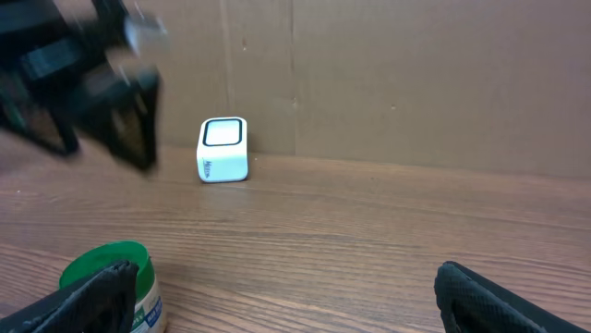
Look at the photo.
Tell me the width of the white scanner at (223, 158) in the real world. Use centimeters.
8.8
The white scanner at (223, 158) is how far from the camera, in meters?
0.530
